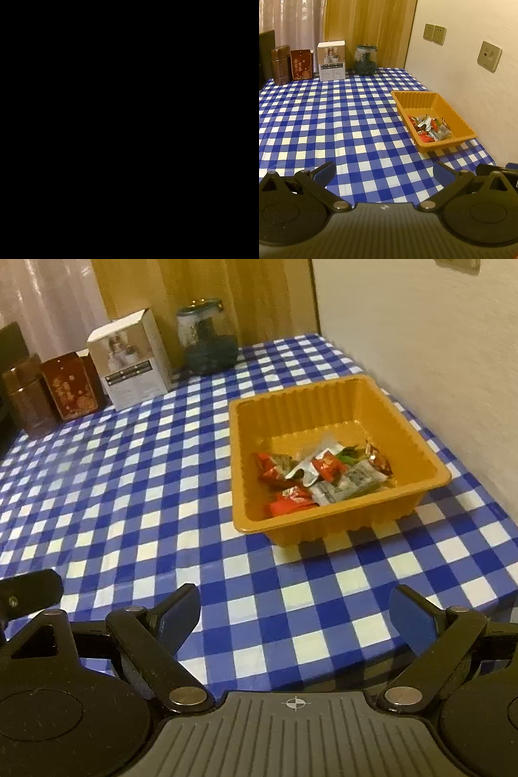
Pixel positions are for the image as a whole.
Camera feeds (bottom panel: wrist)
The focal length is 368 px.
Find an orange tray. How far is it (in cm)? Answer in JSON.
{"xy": [436, 476], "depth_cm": 34.3}
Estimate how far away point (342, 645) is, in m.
0.302
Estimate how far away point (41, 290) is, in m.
1.196
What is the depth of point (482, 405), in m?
0.375
